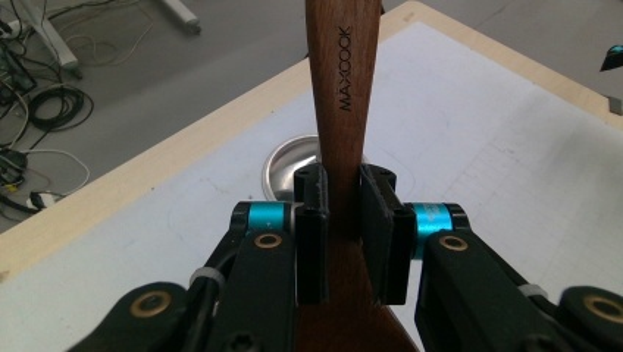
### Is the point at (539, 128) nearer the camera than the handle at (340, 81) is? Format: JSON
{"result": false}

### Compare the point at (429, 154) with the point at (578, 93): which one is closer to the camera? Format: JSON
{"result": "point at (429, 154)"}

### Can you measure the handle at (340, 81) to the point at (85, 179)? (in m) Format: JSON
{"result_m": 1.291}

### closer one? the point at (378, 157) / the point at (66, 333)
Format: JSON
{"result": "point at (66, 333)"}

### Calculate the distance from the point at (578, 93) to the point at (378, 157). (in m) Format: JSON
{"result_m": 0.436}

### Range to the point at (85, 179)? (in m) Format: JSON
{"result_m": 1.109}

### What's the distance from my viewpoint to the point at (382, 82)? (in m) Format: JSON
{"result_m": 0.540}

